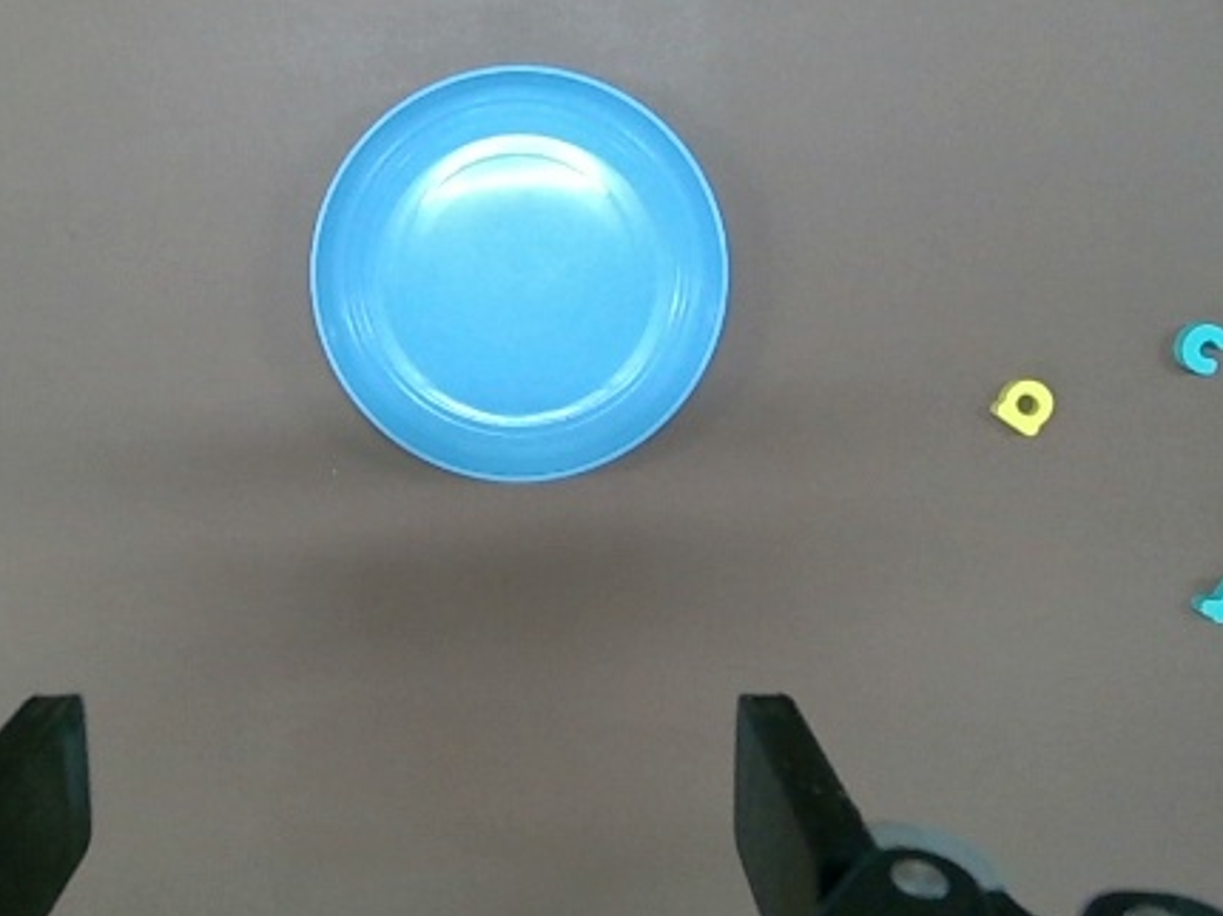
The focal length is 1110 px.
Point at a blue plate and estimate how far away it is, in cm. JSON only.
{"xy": [521, 246], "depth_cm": 54.1}
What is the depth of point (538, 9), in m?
0.54
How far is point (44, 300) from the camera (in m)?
0.55
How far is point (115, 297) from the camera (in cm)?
55.0
